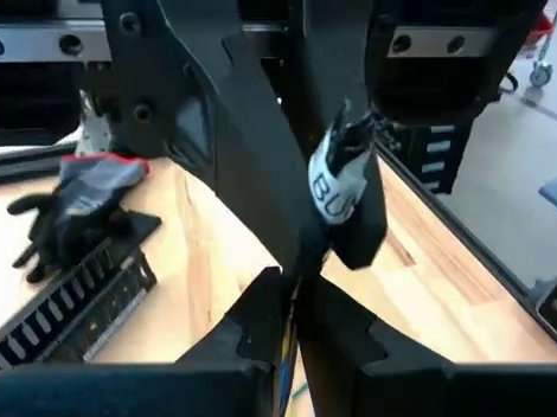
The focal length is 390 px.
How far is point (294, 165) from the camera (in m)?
0.085
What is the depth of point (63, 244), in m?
0.405
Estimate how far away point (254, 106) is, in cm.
8.7
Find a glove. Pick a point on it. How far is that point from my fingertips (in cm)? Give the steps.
Where the fingertips would meet: at (290, 283), depth ≈ 11.0 cm
Glove: at (81, 215), depth ≈ 44.3 cm
Ahead = object depth - fingertip depth = 44.3 - 11.0 = 33.3 cm
Right of the fingertips ≈ -21.1 cm
Down from the fingertips ≈ -2.1 cm
Total distance = √(ahead² + right² + down²) = √(33.3² + (-21.1)² + (-2.1)²) = 39.5 cm
